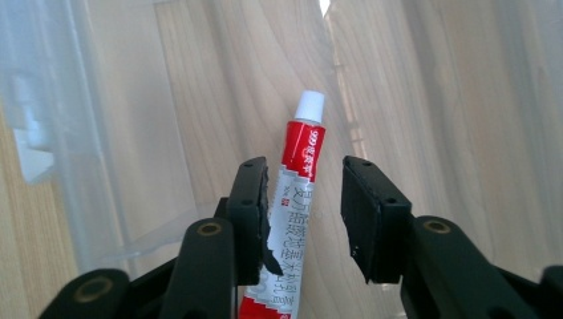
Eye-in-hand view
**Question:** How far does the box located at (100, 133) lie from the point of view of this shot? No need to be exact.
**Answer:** 6 inches

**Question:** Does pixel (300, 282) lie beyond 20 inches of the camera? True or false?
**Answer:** False

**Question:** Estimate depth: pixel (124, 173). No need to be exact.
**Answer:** 6 inches

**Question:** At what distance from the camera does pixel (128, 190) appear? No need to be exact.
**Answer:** 6 inches

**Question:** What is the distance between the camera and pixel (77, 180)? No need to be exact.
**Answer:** 6 inches

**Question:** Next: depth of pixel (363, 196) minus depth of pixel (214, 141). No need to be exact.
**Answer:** -3 inches

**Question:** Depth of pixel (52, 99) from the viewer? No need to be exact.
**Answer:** 6 inches

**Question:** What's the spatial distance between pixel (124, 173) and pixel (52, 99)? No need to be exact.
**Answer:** 2 inches

